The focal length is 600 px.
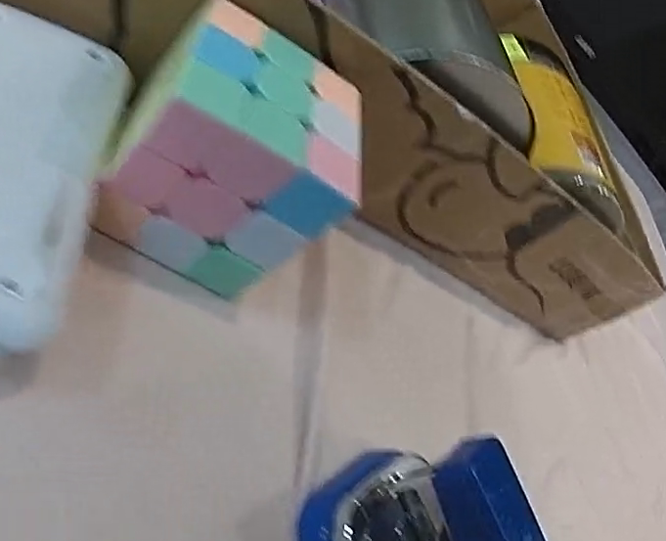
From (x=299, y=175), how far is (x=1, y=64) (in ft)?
0.266

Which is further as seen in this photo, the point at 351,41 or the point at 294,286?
the point at 294,286

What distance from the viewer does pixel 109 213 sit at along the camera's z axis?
0.149m

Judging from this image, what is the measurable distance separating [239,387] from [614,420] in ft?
1.002

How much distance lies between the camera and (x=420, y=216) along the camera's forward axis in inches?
9.42

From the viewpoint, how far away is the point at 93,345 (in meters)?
0.141

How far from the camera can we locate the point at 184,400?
152 millimetres

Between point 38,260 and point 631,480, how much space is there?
380 mm

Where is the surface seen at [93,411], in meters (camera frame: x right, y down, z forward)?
(-0.057, 0.031, 0.133)

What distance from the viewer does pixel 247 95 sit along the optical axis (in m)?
0.140

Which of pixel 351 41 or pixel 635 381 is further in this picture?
pixel 635 381

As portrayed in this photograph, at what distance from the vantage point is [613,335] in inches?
17.31

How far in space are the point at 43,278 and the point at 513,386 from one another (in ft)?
0.749

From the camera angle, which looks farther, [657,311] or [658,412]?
[657,311]

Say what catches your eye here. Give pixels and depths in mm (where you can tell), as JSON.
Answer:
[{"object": "grey roll", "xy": [412, 3]}, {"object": "cardboard box", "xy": [461, 203], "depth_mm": 233}, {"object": "yellow can", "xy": [558, 115], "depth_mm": 252}, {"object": "pastel puzzle cube", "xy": [241, 150], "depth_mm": 135}]

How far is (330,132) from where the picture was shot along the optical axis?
0.510 ft

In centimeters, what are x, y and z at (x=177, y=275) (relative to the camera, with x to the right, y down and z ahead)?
(-4.4, 0.0, 17.0)

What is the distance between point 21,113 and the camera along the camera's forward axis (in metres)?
0.128
